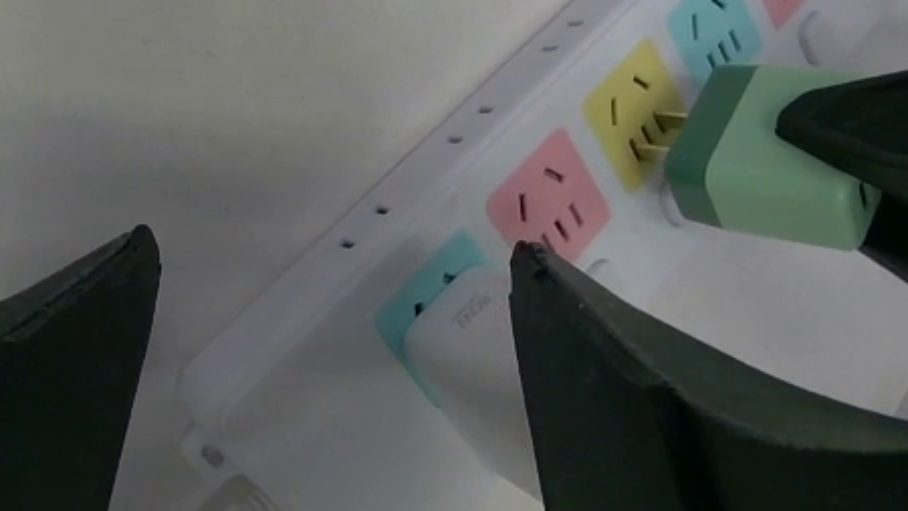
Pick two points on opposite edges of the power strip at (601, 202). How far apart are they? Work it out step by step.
Actual span ≈ 8.1 cm
Edge pixels: (483, 84), (671, 273)
Apparent span = √((671 − 483)² + (273 − 84)²) = 267 px
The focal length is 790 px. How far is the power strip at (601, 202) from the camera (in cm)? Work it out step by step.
Distance = focal length × actual span / apparent span = 790 × 8.1 / 267 = 24.0 cm
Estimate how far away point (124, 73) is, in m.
0.19
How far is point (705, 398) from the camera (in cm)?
7.6
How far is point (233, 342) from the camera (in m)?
0.20
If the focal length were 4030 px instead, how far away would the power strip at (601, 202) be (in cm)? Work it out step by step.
Distance = focal length × actual span / apparent span = 4030 × 8.1 / 267 = 122.3 cm
